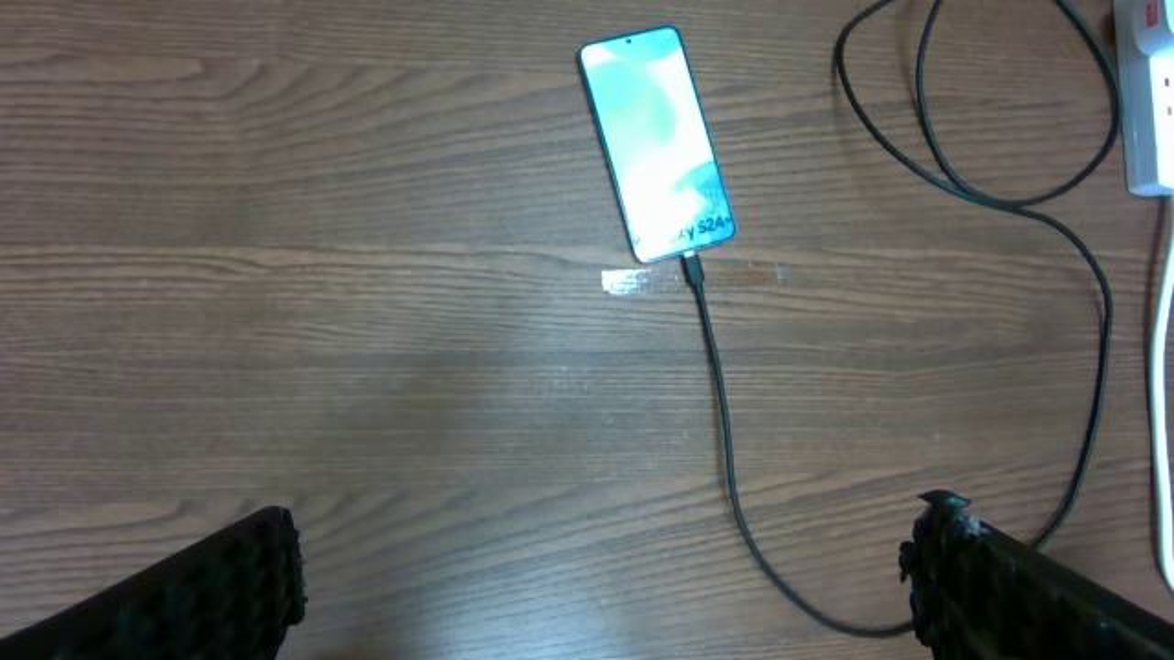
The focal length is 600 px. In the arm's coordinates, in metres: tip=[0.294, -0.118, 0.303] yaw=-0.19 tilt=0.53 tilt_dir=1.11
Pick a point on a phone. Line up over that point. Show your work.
Phone: at (637, 76)
Going straight down, the gripper lands at: (513, 402)
Offset right in the picture: about 0.080 m
Offset up in the picture: about 0.227 m
Picture right, in the arm's axes = (cos(yaw), sin(yaw)) = (cos(-0.19), sin(-0.19)) = (0.982, -0.189)
Picture up, in the arm's axes = (-sin(yaw), cos(yaw)) = (0.189, 0.982)
Move = offset right * picture right + offset up * picture up = 0.080 * (0.982, -0.189) + 0.227 * (0.189, 0.982) = (0.121, 0.208) m
New position = tip + move = (0.294, -0.118) + (0.121, 0.208) = (0.415, 0.090) m
Length of the move = sqrt(0.121^2 + 0.208^2) = 0.241 m
Lined up already (within 0.02 m)? 0.241 >= 0.02, so no
